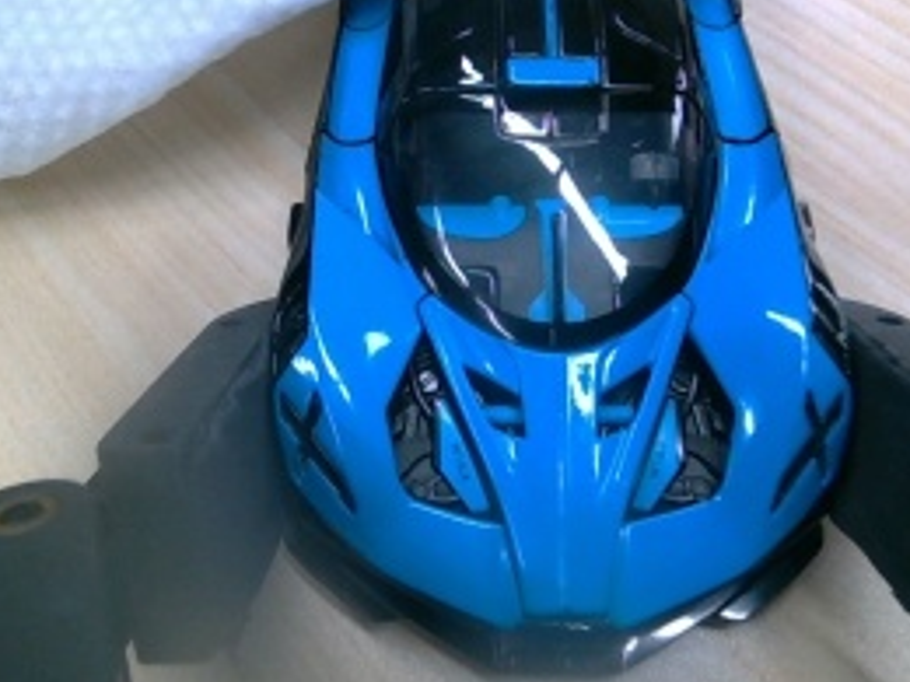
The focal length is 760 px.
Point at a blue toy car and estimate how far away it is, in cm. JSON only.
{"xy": [561, 354], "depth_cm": 7.6}
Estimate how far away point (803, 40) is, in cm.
14.7
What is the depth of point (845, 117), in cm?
13.7
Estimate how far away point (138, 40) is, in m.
0.12
